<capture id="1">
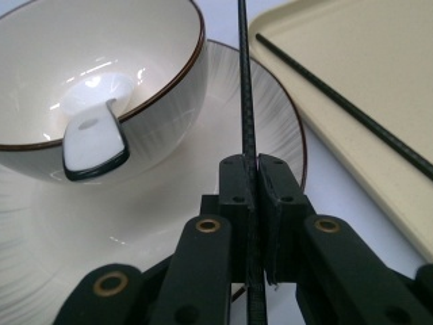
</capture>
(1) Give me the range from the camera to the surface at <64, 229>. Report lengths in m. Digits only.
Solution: 0.158
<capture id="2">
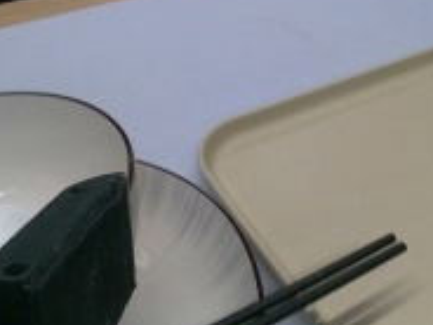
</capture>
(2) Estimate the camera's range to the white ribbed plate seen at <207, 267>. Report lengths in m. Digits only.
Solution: 0.220
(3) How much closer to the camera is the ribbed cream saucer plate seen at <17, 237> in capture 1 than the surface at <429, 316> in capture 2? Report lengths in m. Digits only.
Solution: 0.052
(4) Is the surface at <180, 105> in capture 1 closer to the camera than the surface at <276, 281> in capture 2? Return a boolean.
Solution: True
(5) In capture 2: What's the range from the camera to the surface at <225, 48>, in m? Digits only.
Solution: 0.387
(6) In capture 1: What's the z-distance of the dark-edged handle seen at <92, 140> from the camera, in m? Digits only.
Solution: 0.082
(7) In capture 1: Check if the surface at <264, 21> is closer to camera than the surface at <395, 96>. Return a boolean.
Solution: False
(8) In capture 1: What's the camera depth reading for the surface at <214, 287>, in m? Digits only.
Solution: 0.052
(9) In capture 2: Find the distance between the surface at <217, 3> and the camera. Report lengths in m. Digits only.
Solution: 0.445
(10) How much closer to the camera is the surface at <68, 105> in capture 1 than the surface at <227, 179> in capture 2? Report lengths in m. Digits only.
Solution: 0.111
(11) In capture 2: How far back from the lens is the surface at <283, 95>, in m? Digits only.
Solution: 0.336
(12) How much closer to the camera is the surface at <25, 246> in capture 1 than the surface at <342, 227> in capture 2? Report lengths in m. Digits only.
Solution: 0.094
